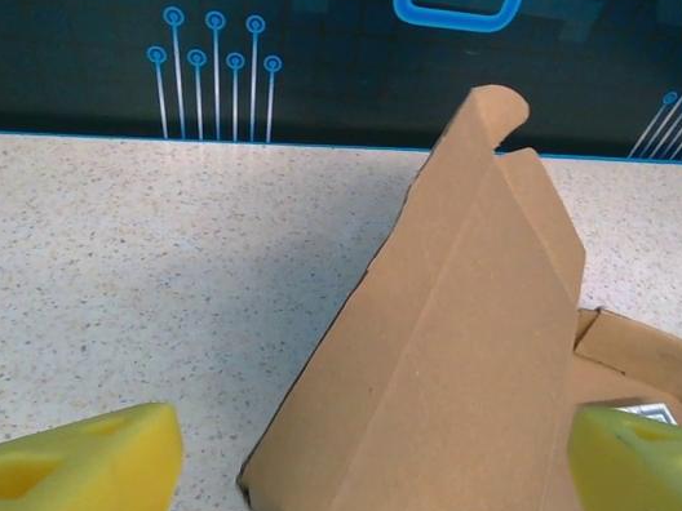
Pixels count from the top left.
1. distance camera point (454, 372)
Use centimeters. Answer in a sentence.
Seen from the camera, point (454, 372) lies at a depth of 26.5 cm.
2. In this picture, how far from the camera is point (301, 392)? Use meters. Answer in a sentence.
In this image, the depth of point (301, 392) is roughly 0.196 m.
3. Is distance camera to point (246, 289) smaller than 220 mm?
nope
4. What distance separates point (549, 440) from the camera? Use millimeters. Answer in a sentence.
From the lens, point (549, 440) is about 332 mm away.
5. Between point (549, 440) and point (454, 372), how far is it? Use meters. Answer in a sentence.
Measured in 3D, the distance from point (454, 372) to point (549, 440) is 0.122 m.
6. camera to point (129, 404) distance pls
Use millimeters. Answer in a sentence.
Measured from the camera, point (129, 404) is 354 mm away.
